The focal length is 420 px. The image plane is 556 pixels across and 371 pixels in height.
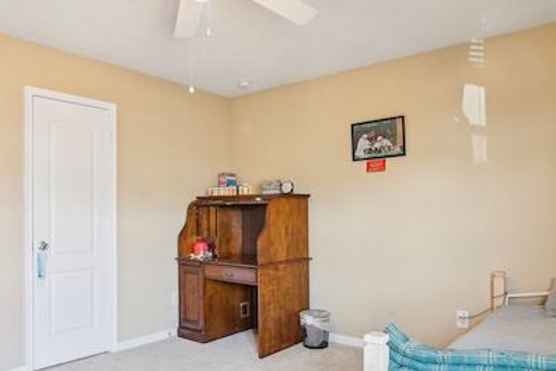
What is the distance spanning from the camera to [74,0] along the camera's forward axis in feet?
8.92

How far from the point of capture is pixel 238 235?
459 cm

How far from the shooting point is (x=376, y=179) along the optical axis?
3.80m

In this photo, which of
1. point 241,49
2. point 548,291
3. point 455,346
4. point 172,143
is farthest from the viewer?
point 172,143

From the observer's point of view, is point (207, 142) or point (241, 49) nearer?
point (241, 49)

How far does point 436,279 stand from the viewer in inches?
133

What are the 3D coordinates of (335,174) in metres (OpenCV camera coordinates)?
(0.54, -0.09, 4.06)

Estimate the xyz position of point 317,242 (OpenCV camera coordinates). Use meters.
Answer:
(0.38, 0.57, 4.10)

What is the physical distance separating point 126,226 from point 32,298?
97cm

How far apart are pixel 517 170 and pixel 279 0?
212cm

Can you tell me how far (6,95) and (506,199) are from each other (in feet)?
12.3

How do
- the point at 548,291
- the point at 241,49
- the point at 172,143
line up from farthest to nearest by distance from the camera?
1. the point at 172,143
2. the point at 241,49
3. the point at 548,291

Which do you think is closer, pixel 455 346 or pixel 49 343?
pixel 455 346

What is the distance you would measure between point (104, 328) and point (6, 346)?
749mm

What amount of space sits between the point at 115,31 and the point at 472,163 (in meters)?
2.82

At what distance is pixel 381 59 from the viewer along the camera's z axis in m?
3.77

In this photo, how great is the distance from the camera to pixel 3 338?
299 centimetres

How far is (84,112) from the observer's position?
142 inches

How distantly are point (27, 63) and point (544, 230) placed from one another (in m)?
3.96

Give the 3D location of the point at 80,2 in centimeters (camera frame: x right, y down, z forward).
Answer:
(-121, -111, 274)

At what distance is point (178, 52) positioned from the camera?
3554 millimetres

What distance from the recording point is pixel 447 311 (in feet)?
10.8

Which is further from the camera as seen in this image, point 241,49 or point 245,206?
point 245,206
